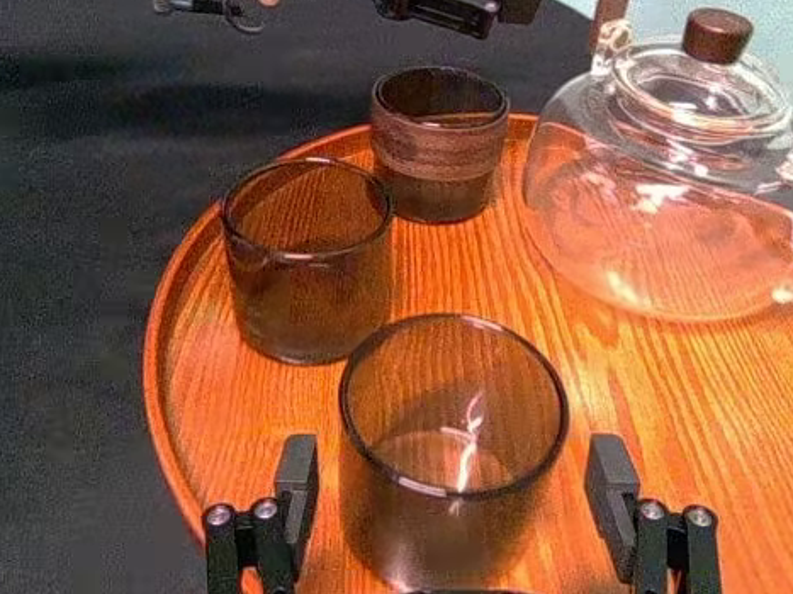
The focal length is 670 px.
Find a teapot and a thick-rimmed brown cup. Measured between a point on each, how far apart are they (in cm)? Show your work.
Teapot: pixel (681, 194), depth ≈ 27.3 cm
Thick-rimmed brown cup: pixel (450, 107), depth ≈ 37.6 cm
Offset in the image plane ≈ 10.8 cm
Depth offset = 37.6 - 27.3 = 10.3 cm
Distance = √(offset in the image plane² + depth offset²) = √(10.8² + 10.3²) = 14.9 cm
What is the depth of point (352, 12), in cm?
60.3
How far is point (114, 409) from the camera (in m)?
0.254
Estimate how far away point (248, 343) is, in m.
0.276
